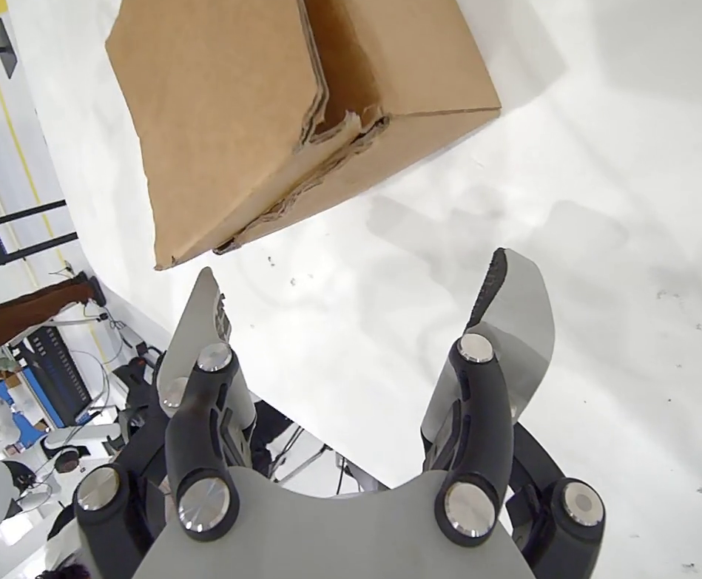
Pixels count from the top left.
how far is the spot at pixel column 462, row 381 from the carton at column 282, row 52 in real life
Round it.

approx. 3 inches

Find the distance between the spot at pixel column 562, row 432 and the camera. Round it.

approx. 7 inches

What depth does the camera see the carton at column 282, row 52 at? Round it.

approx. 3 inches

Calculate the distance from the spot at pixel column 562, row 432 to the spot at pixel column 459, row 308. Round it.

approx. 3 inches

Compare the depth of the spot at pixel column 459, row 308 and the spot at pixel column 348, row 444; which is closer to the camera?

the spot at pixel column 459, row 308

How far off is the spot at pixel column 254, row 282 from whoever took this picture? Round it.

approx. 10 inches

how about the spot at pixel column 527, row 507, is it farther than 2 inches from the camera

yes

What is the distance between the camera and the spot at pixel column 332, row 319? Round it.

approx. 9 inches

